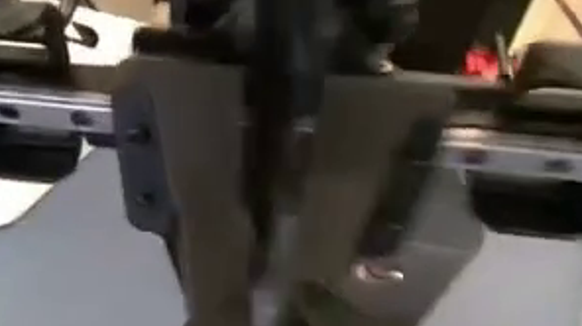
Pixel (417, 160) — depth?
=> roughly 5.8 inches
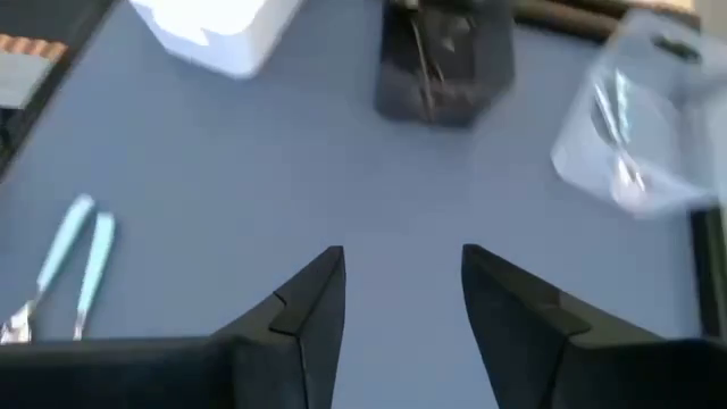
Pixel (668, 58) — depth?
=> roughly 17.1 inches
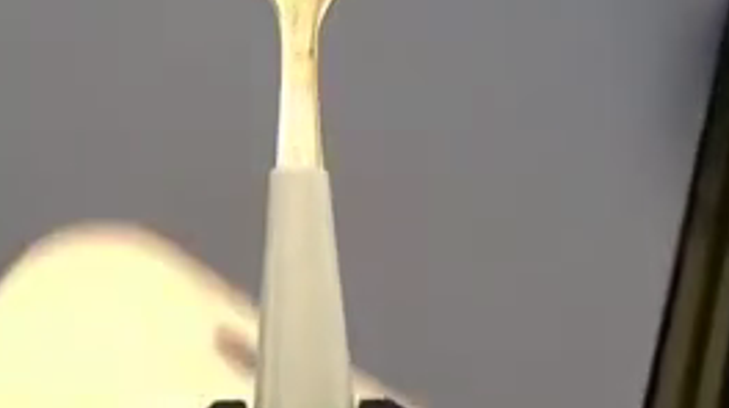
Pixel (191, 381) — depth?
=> roughly 10.5 inches
